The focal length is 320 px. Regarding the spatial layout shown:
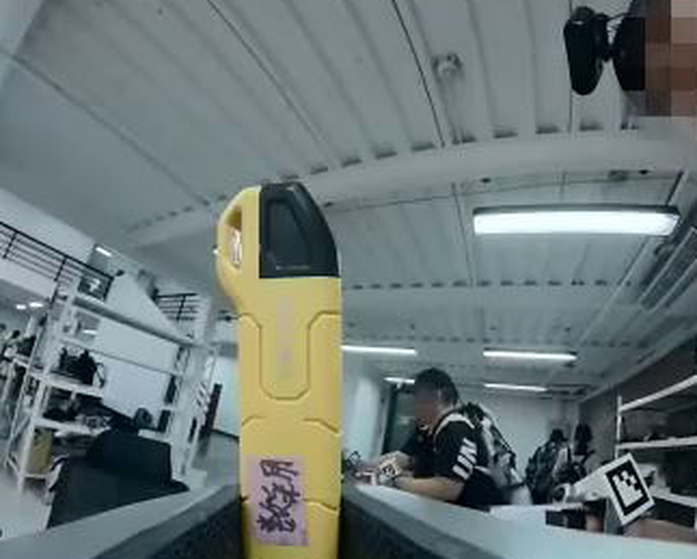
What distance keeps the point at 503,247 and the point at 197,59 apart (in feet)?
8.88

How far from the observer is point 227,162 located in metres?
2.34

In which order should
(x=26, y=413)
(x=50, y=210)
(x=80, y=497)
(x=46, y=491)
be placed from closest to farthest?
(x=80, y=497)
(x=46, y=491)
(x=26, y=413)
(x=50, y=210)

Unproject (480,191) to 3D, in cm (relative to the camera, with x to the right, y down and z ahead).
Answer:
(93.5, -63.2, 231.5)

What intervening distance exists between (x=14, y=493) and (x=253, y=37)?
12.237 feet

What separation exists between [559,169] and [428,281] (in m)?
2.08

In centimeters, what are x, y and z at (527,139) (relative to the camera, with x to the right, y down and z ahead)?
(105.1, -82.3, 181.5)

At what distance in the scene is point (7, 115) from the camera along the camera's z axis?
1.68m

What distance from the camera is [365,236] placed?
10.087 feet

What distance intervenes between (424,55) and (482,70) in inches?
11.79

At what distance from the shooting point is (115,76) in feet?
5.21

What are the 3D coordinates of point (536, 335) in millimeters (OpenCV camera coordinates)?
(2629, 712, 4354)

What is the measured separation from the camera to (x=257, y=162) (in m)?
2.32

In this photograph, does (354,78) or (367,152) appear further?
(367,152)

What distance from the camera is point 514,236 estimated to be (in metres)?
2.72

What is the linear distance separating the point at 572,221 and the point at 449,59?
1.10 metres

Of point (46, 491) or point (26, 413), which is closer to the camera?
point (46, 491)

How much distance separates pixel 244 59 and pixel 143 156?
1288 millimetres

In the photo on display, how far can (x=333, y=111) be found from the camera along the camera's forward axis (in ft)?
6.16

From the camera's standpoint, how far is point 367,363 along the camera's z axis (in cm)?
526.4

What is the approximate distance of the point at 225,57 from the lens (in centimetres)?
155.4

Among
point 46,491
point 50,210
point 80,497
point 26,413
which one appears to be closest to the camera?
point 80,497

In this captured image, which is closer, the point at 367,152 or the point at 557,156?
the point at 557,156
